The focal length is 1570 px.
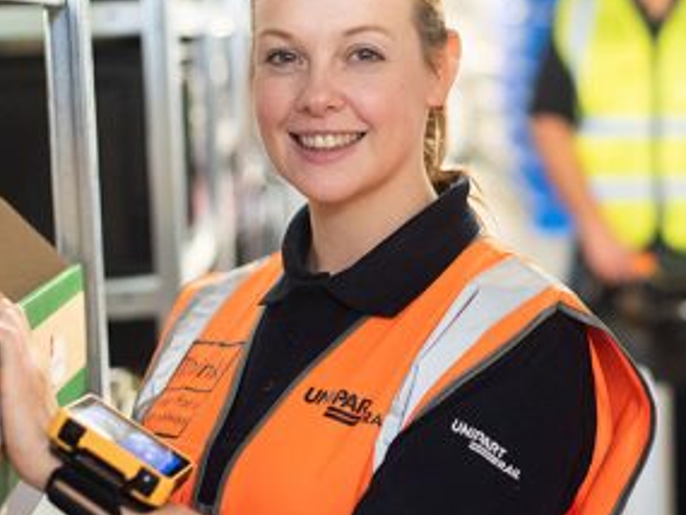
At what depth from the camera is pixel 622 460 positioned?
1.81 metres

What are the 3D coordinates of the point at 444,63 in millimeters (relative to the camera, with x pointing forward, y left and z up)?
(2085, -135, 259)

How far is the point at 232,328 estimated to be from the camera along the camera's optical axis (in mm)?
2064

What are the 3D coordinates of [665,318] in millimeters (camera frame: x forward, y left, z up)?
(4143, -858, -164)

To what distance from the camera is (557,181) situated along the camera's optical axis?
4.89 metres

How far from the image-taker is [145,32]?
2926 millimetres

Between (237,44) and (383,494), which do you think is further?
(237,44)

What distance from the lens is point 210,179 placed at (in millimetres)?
4143

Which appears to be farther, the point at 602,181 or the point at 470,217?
the point at 602,181

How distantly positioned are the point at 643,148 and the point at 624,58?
29 cm

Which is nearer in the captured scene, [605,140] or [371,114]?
[371,114]

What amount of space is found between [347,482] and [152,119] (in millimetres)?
1428

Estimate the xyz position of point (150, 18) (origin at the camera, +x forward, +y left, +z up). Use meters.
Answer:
(2.90, 0.35, 0.44)

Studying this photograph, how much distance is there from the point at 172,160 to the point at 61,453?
1547 mm

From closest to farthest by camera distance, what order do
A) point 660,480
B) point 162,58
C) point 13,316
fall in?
1. point 13,316
2. point 162,58
3. point 660,480

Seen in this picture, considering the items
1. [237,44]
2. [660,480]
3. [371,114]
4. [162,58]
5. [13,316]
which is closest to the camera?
[13,316]

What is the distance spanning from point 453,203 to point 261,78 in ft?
0.96

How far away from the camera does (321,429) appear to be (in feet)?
5.90

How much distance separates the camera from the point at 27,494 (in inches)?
71.7

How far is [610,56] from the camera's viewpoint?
4.85 m

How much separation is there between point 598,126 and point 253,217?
1.54 m

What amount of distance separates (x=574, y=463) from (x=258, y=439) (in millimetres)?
365

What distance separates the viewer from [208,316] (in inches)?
84.1
